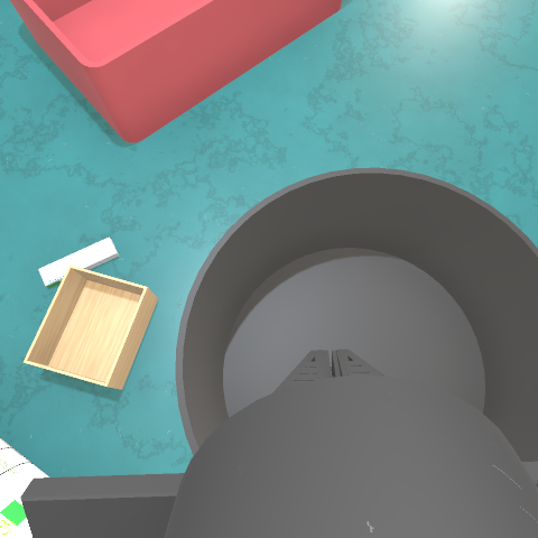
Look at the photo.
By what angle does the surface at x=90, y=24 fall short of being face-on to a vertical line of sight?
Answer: 0 deg.
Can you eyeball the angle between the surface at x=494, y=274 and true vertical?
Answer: 4 deg.
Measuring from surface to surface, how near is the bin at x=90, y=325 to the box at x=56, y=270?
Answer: 0.004 meters.
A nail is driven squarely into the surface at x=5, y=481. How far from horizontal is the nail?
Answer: 34 deg.
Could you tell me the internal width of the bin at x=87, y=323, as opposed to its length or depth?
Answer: 0.049 meters.
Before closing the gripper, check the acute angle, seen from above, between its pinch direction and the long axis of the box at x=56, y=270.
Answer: 28 deg.
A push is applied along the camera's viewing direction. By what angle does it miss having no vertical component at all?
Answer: 72 deg.
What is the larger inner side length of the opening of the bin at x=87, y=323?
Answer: 0.061 meters.
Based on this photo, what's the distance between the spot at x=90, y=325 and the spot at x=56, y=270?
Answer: 0.045 meters.
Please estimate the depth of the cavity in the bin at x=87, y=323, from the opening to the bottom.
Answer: 0.027 meters.
